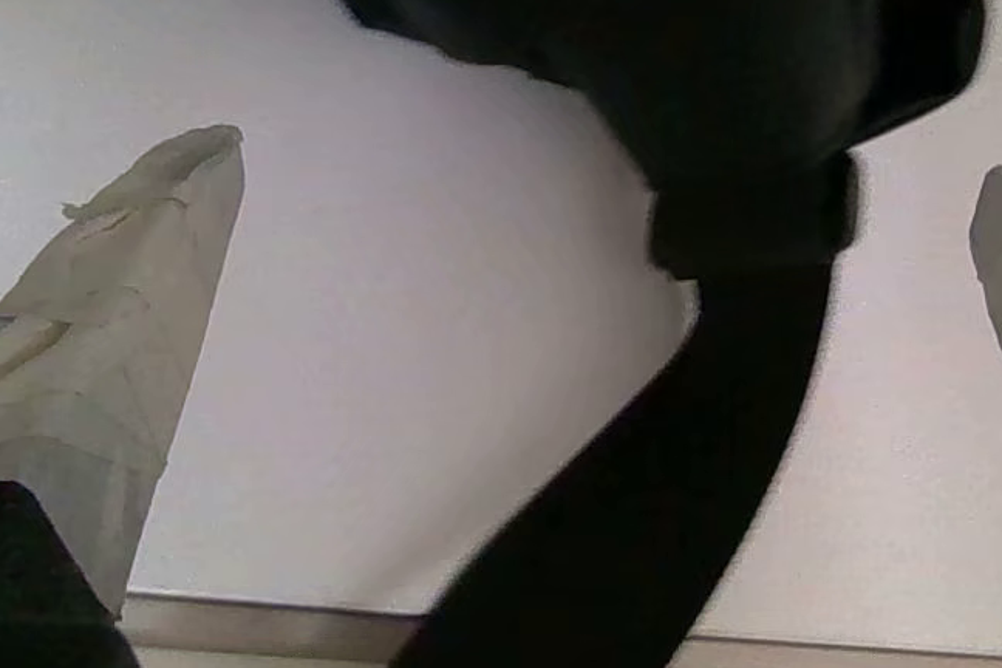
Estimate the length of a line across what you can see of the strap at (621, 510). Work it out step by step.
True span ~ 4.1 cm
Endpoints: (564, 467), (717, 583)
Span in pixels = sqrt((717 - 564)**2 + (583 - 467)**2) = 192 px
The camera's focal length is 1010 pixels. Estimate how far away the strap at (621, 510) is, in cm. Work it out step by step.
Distance = focal length * true span / span in pixels = 1010 * 4.1 / 192 = 21.6 cm
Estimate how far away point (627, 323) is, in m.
0.237
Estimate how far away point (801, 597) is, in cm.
23.2
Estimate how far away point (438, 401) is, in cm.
21.7
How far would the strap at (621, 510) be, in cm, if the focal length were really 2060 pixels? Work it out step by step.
Distance = focal length * true span / span in pixels = 2060 * 4.1 / 192 = 44.0 cm
